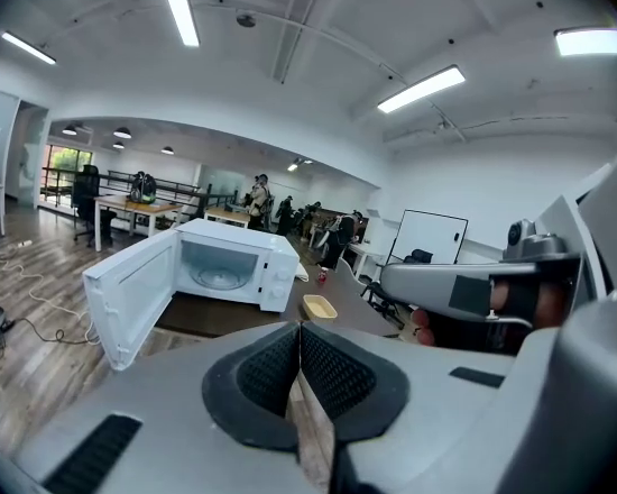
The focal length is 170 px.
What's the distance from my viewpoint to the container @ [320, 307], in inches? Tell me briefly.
The container @ [320, 307] sits 30.6 in from the camera.
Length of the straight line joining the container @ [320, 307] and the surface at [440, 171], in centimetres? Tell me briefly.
A string stretched from the container @ [320, 307] to the surface at [440, 171] would measure 316.5 cm.
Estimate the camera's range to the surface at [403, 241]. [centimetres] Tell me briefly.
The surface at [403, 241] is at a depth of 288.0 cm.
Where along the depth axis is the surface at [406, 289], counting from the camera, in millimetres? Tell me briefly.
The surface at [406, 289] sits 106 mm from the camera.
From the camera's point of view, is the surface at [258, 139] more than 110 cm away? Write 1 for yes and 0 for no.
1
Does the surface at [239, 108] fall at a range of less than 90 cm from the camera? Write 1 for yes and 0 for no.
0
